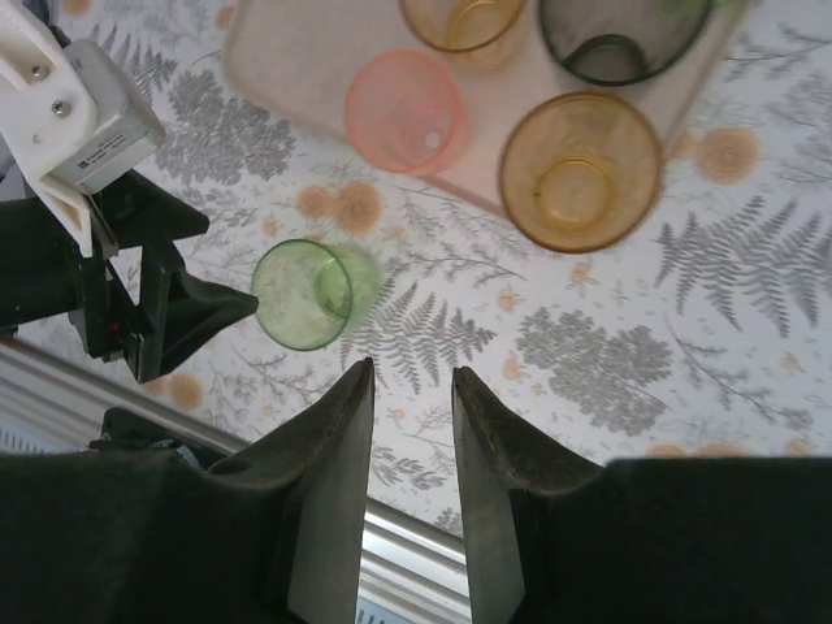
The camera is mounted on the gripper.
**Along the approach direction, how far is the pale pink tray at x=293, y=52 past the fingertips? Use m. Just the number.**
0.378

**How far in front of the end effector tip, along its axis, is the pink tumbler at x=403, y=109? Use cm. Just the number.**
31.5

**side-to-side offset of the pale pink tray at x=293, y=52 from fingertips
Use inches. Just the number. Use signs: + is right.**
-4.3

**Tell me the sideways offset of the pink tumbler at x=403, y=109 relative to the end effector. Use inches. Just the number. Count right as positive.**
-0.5

